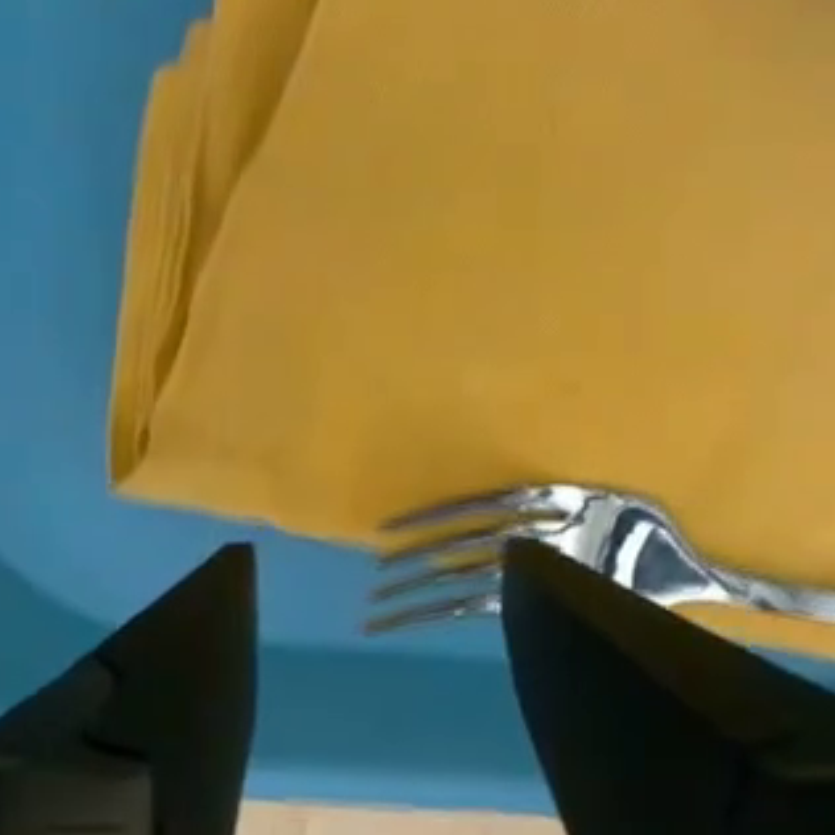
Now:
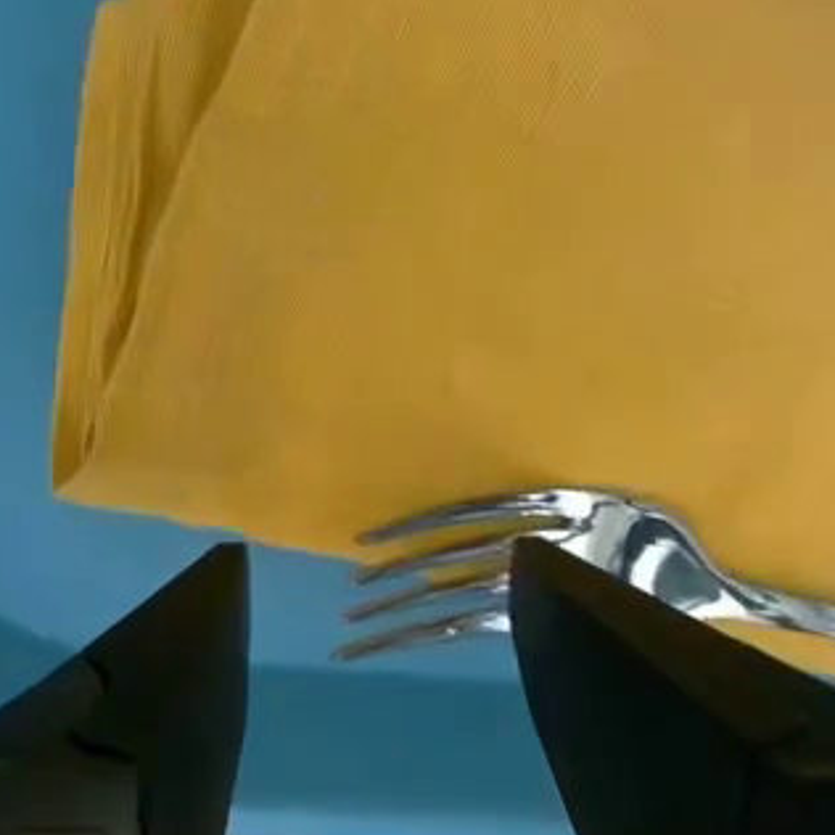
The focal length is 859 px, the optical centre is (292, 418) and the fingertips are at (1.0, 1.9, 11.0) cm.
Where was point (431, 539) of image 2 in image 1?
[442, 530]
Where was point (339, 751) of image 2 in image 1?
[356, 720]
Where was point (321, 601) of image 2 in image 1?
[344, 582]
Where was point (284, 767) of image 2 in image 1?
[304, 736]
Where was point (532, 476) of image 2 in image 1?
[532, 472]
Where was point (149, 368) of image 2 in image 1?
[196, 381]
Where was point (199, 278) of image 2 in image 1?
[240, 304]
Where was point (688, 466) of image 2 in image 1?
[670, 462]
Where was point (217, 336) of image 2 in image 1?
[255, 353]
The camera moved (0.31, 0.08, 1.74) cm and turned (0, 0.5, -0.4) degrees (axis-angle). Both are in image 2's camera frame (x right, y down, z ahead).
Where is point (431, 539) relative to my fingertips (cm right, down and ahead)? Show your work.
Match in image 1: (442, 530)
Lens distortion: small
Without the rotation = (442, 530) rotated by (0, -0.5, 0.4) degrees = (434, 531)
Disparity in y = 531 - 539 = -8 px, too small to triangulate
Estimated depth ≈ 13.2 cm
Right of the camera = (x - centre x) · depth / focal length = (431 - 292) · 13.2 / 859 = 2.1 cm
Down from the camera = (y - centre y) · depth / focal length = (539 - 418) · 13.2 / 859 = 1.9 cm
Offset = (right, down, depth) - fingertips = (2.1, 1.9, 13.2) - (1.0, 1.9, 11.0) = (1.1, 0.0, 2.2) cm
Is that point where the fingertips would close? no
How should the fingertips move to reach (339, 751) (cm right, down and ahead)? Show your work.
Match in image 1: (356, 720)
Lens distortion: small
Without the rotation = (356, 720) rotated by (0, -0.5, 0.4) degrees = (346, 720)
Disparity in y = 720 - 751 = -31 px
Pixels from centre = 720 - 418 = 302 px
Depth = (focal length · move down - pixels from centre · move ahead) / disparity = (859 · 0.08 - 302 · 1.74) / (-31) = (68.72 - 525.48) / (-31) = -456.76 / (-31) = 14.7 cm
Right of the camera = (x - centre x) · depth / focal length = (339 - 292) · 14.7 / 859 = 0.8 cm
Down from the camera = (y - centre y) · depth / focal length = (751 - 418) · 14.7 / 859 = 5.7 cm
Offset = (right, down, depth) - fingertips = (0.8, 5.7, 14.7) - (1.0, 1.9, 11.0) = (-0.2, 3.8, 3.7) cm
Is that point where the fingertips would close? no
